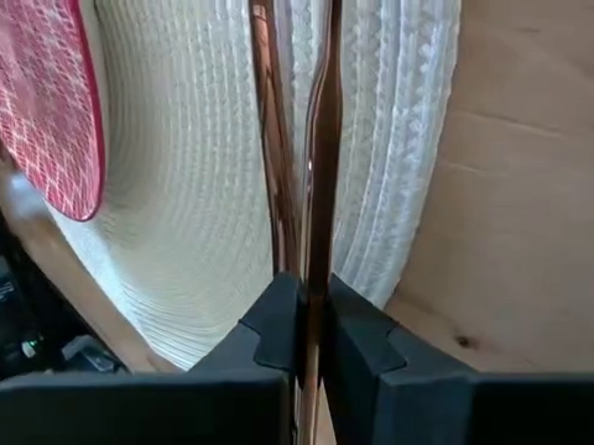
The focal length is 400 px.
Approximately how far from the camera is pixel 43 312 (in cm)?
60.4

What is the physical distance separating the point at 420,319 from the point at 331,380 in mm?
33

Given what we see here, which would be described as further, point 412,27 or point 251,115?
point 251,115

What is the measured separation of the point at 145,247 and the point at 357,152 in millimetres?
158

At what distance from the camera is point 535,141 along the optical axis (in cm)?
7.2

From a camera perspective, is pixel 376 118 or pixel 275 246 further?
pixel 275 246

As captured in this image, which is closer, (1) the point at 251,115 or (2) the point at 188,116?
(1) the point at 251,115

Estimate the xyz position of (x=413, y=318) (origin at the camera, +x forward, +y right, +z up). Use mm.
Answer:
(106, 30, -25)

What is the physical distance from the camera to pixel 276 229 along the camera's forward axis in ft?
0.426

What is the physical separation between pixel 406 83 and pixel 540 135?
26 millimetres

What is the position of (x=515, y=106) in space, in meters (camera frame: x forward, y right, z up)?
(0.072, 0.038, 0.020)

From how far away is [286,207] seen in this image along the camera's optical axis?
0.122 metres

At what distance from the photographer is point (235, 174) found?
134 mm

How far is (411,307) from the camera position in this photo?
106 mm

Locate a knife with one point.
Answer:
[319,147]

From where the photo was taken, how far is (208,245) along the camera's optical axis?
165 millimetres

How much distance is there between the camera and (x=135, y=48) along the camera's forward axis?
14.5 centimetres

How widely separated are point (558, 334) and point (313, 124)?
0.070 m
